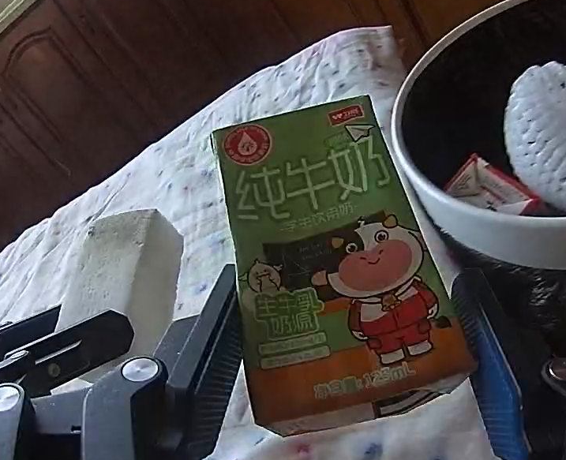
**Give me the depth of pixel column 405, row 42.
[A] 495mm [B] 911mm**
[B] 911mm

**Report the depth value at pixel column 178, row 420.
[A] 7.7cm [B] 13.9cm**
[A] 7.7cm

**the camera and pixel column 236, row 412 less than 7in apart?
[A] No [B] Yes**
[A] No

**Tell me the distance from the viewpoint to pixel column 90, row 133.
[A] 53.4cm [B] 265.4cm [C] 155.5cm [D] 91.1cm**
[C] 155.5cm

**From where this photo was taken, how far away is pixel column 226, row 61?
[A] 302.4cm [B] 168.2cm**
[B] 168.2cm

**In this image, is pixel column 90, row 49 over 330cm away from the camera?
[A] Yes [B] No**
[B] No

